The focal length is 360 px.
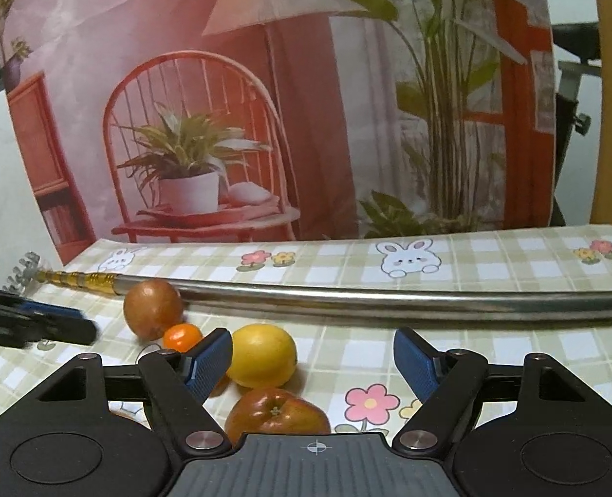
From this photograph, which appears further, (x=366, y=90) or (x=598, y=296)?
(x=366, y=90)

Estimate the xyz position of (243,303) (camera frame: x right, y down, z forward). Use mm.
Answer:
(-66, 58, 377)

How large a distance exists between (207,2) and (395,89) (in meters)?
0.369

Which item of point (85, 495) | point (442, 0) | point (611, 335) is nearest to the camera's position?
point (85, 495)

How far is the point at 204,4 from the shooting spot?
1.716ft

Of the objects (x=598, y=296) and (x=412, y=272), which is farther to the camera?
(x=412, y=272)

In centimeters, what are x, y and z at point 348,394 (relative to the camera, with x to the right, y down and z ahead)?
(3.3, 11.4, 26.8)

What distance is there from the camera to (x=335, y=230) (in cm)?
71.4

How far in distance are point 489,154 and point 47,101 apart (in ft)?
3.135

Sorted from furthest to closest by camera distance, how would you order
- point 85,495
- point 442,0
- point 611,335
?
point 442,0, point 611,335, point 85,495

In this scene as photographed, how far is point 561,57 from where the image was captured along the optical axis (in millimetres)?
617

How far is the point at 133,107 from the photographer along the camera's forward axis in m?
0.643

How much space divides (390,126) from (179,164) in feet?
1.364

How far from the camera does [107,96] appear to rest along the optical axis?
0.636 m

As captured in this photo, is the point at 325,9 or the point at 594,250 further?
the point at 325,9

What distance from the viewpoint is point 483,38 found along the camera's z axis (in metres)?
0.475

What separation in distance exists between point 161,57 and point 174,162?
0.710 feet

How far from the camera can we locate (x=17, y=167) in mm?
1022

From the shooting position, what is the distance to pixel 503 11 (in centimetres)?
44.2

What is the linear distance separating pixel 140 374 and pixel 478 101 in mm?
625

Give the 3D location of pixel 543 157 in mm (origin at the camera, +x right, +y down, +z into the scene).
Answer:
(430, -164, 543)

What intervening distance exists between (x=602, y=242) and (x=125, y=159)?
87.7 cm

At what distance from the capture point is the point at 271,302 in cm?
36.3
